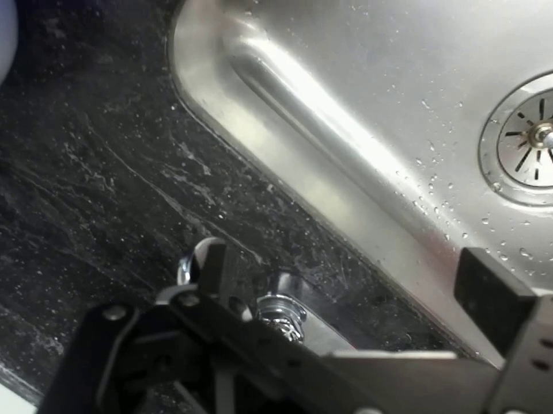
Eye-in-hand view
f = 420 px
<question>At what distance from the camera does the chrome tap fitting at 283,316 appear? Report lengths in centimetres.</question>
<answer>25.4 centimetres</answer>
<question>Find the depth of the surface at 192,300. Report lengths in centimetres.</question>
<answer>11.4 centimetres</answer>
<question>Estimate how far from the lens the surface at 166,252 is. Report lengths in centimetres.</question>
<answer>27.3 centimetres</answer>
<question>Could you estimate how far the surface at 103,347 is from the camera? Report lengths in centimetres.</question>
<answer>9.4 centimetres</answer>
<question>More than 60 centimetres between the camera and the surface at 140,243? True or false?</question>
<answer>false</answer>
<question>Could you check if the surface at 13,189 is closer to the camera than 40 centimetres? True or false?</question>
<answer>true</answer>
